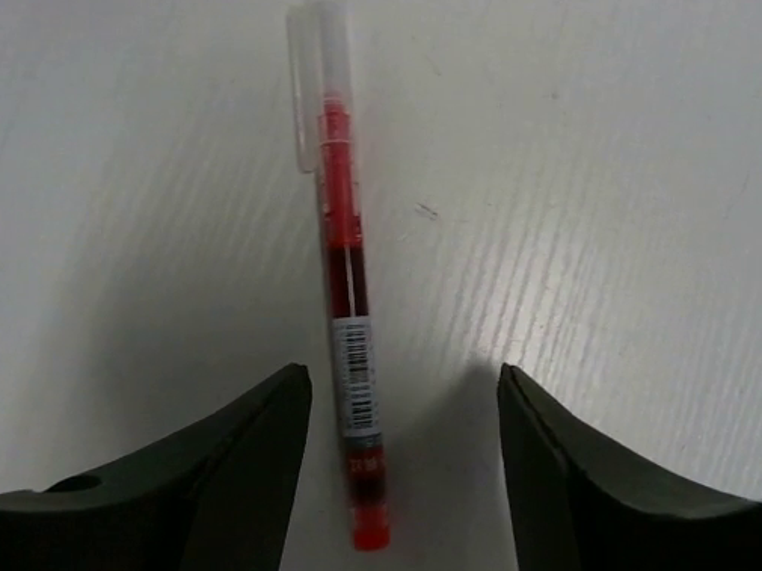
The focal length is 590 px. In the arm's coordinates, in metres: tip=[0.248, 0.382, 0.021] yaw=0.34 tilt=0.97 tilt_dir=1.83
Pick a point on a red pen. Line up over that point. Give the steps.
Red pen: pixel (317, 21)
Spot straight below the gripper: (401, 379)
Error right in the picture ≈ -0.024 m
Error up in the picture ≈ 0.095 m
Picture right, in the arm's axes = (cos(yaw), sin(yaw)) = (cos(0.34), sin(0.34)) = (0.943, 0.333)
Picture up, in the arm's axes = (-sin(yaw), cos(yaw)) = (-0.333, 0.943)
Move = error right × picture right + error up × picture up = -0.024 × (0.943, 0.333) + 0.095 × (-0.333, 0.943) = (-0.054, 0.082) m
Target = tip + move = (0.248, 0.382) + (-0.054, 0.082) = (0.194, 0.464) m
Length of the move = √((-0.054)² + 0.082²) = 0.098 m
Lined up before the move (within 0.02 m)? 0.098 ≥ 0.02, so no
